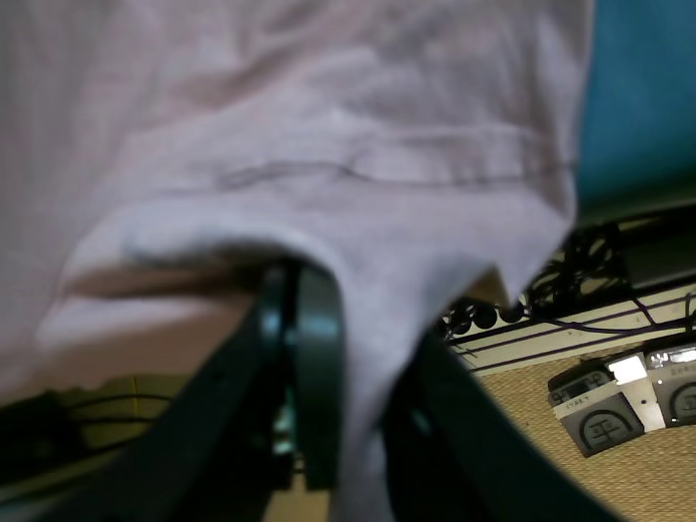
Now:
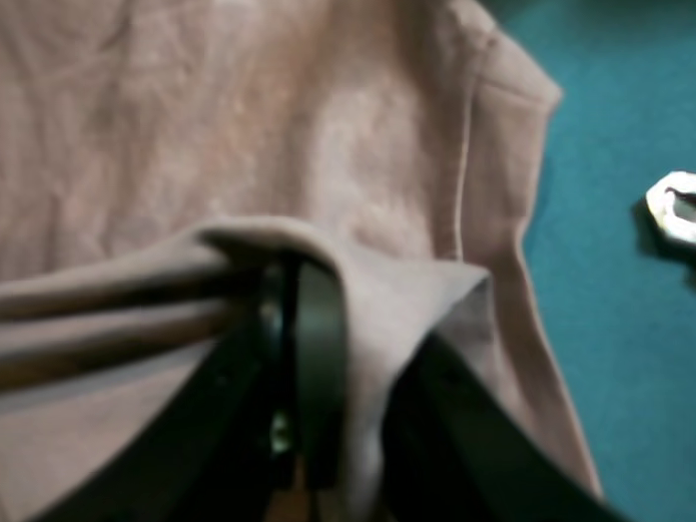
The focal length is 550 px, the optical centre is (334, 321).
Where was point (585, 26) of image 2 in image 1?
out of view
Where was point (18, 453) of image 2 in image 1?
out of view
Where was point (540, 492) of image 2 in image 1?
on the gripper
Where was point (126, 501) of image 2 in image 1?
on the gripper
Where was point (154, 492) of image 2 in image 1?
on the gripper
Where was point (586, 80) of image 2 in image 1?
out of view
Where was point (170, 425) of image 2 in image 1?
on the gripper
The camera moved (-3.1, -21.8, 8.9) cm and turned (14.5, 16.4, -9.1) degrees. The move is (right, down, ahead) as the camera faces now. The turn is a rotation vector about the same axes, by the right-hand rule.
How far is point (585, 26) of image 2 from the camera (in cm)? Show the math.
In image 1: out of view, so can't triangulate
Depth ≈ 16.8 cm
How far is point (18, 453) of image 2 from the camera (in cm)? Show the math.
In image 1: out of view, so can't triangulate
Depth ≈ 14.9 cm
